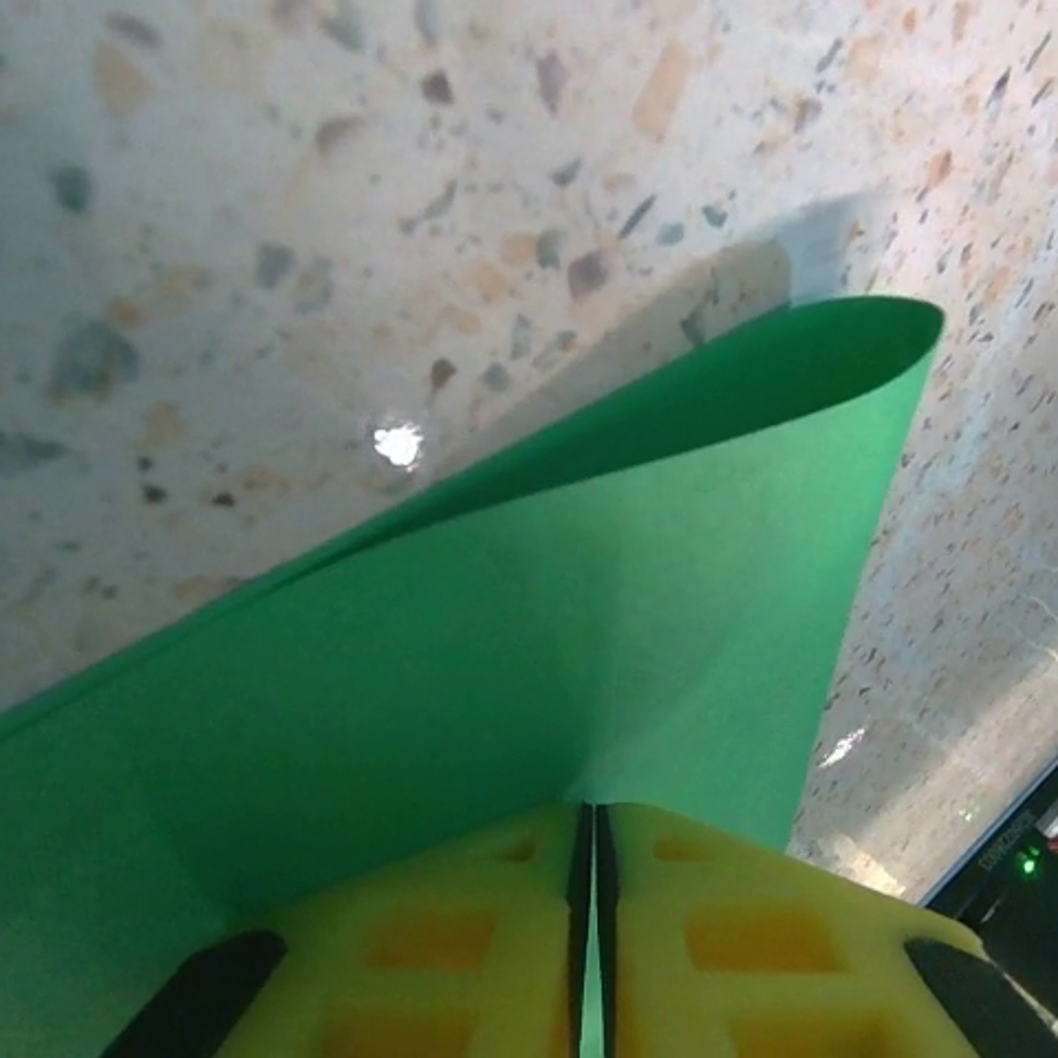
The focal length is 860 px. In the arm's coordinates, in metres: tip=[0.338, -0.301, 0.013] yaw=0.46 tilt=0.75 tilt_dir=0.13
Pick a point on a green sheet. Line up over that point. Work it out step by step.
Green sheet: at (596, 618)
Spot straight below the gripper: (572, 823)
Gap right in the picture ≈ 0.000 m
Gap up in the picture ≈ 0.034 m
Picture right, in the arm's axes = (cos(yaw), sin(yaw)) = (cos(0.46), sin(0.46)) = (0.896, 0.444)
Picture up, in the arm's axes = (-sin(yaw), cos(yaw)) = (-0.444, 0.896)
Move = gap right × picture right + gap up × picture up = 0.000 × (0.896, 0.444) + 0.034 × (-0.444, 0.896) = (-0.015, 0.030) m
Goal = tip + move = (0.338, -0.301) + (-0.015, 0.030) = (0.323, -0.271) m
Distance to move = √((-0.015)² + 0.030²) = 0.034 m
Lined up before the move (within 0.02 m)? 0.034 ≥ 0.02, so no
